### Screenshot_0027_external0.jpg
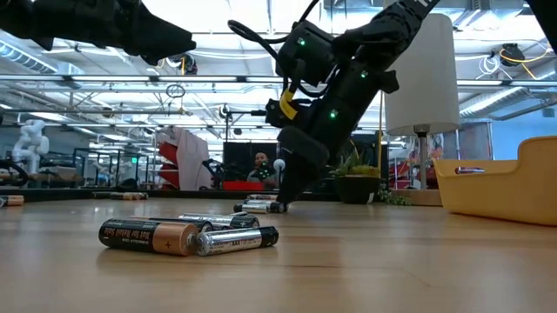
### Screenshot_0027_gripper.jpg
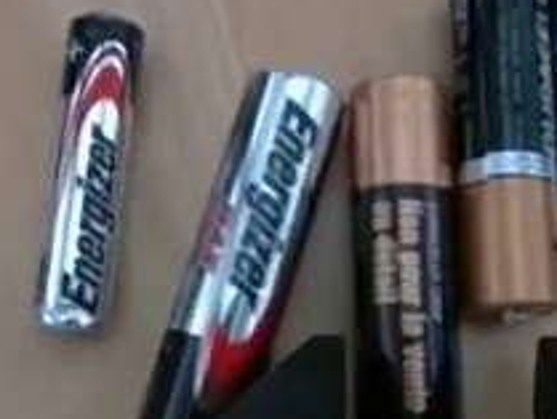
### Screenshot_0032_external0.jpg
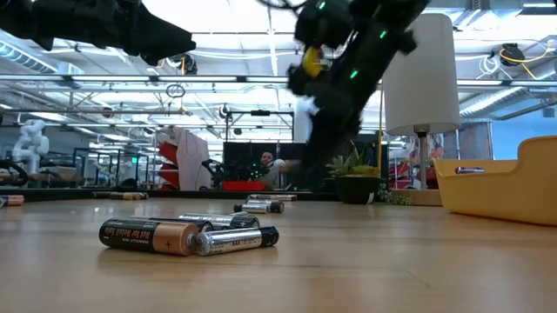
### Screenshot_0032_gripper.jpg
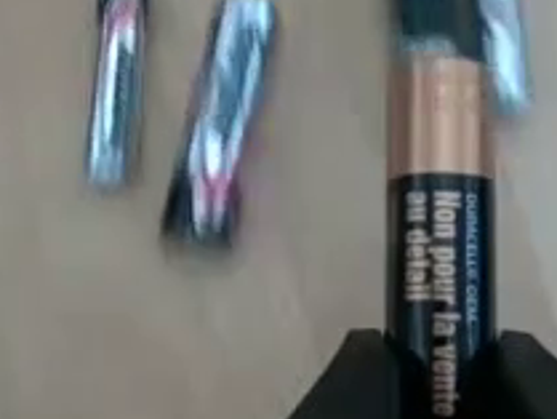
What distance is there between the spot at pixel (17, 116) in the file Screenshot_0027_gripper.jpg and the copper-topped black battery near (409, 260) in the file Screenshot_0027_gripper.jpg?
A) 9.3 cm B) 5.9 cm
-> B) 5.9 cm
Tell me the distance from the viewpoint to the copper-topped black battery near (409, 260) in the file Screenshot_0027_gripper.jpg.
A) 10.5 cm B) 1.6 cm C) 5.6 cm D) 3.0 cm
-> A) 10.5 cm
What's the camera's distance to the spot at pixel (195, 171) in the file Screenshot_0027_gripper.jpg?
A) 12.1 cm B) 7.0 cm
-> A) 12.1 cm
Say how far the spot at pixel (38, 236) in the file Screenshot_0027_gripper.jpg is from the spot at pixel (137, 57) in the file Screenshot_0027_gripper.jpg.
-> 2.8 cm
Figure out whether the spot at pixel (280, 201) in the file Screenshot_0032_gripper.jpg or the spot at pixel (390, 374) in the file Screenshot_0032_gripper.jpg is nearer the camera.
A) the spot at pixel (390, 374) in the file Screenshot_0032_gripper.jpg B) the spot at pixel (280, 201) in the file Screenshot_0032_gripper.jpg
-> A) the spot at pixel (390, 374) in the file Screenshot_0032_gripper.jpg
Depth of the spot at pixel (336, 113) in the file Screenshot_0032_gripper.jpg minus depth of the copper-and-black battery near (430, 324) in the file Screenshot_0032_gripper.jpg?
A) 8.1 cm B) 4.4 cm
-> A) 8.1 cm
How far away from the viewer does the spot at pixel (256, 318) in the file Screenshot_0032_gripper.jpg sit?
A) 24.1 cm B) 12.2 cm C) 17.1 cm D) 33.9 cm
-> C) 17.1 cm
